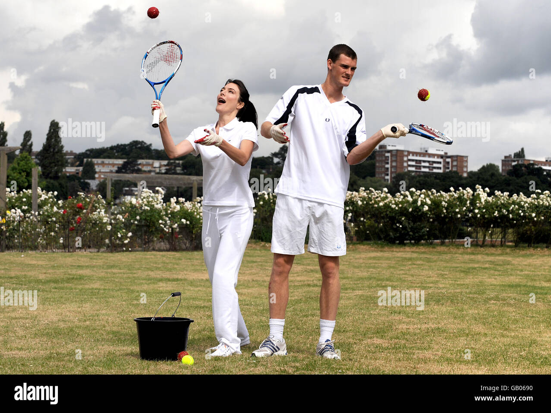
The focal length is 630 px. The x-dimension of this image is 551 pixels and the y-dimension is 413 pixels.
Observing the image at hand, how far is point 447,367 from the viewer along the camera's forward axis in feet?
14.9

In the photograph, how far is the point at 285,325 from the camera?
6430 millimetres

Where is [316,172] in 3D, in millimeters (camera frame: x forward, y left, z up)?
(4794, -311, 260)

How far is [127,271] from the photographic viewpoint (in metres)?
12.5

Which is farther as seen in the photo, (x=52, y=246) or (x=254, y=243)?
(x=254, y=243)

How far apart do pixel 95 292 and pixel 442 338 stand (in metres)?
5.24

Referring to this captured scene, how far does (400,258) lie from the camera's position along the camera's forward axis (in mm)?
16823

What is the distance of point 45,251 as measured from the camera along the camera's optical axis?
1667 centimetres

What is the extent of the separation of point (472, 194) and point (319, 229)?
689 inches

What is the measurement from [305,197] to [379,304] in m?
3.85

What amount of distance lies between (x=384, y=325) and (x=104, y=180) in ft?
237

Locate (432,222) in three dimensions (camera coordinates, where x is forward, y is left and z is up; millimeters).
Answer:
(20797, -5170, -518)

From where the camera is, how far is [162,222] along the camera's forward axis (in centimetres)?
1787

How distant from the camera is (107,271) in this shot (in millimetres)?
12217

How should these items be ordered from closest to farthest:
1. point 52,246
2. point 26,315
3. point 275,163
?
point 26,315 → point 52,246 → point 275,163

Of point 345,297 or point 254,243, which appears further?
point 254,243

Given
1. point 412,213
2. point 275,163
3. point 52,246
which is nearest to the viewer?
point 52,246

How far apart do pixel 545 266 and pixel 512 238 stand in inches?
228

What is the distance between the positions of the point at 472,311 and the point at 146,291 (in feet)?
15.1

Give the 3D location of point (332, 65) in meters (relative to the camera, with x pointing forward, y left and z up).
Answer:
(4.92, -0.44, 1.10)

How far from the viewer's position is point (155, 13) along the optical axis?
5.07 metres

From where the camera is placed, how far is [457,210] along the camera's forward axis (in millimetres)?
20284

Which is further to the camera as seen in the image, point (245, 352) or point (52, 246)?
point (52, 246)
